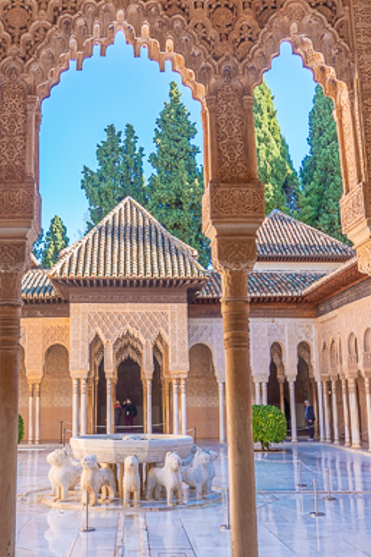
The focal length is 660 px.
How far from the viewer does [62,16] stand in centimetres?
407

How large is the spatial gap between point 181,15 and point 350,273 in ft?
50.2

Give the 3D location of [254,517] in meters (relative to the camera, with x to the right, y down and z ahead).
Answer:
(0.38, 1.33, 3.72)

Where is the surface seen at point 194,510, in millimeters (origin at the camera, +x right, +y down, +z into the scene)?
(119, 3508, 10020)

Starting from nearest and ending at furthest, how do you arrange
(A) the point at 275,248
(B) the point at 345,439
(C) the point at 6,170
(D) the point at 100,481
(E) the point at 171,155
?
(C) the point at 6,170 < (D) the point at 100,481 < (B) the point at 345,439 < (A) the point at 275,248 < (E) the point at 171,155

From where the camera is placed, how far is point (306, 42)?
4.39 meters

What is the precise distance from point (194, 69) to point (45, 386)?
71.0ft

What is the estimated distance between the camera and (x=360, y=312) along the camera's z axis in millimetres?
19326

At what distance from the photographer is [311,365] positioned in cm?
2398

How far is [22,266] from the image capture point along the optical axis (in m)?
3.89

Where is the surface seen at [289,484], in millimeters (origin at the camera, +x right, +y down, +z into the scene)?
(1948, 3896, 12674)

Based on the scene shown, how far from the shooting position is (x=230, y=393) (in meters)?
3.87

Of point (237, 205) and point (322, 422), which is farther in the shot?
point (322, 422)

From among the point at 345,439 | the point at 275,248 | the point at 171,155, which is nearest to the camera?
the point at 345,439

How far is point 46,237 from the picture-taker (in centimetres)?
3849

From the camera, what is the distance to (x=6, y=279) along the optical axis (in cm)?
392

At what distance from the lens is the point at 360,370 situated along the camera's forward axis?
764 inches

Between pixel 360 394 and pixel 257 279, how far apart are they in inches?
210

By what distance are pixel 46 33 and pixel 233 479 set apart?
293 cm

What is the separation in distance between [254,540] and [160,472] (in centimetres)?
685

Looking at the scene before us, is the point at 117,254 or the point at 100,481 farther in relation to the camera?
the point at 117,254

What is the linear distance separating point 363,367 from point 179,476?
1008 centimetres

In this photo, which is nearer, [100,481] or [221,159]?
[221,159]
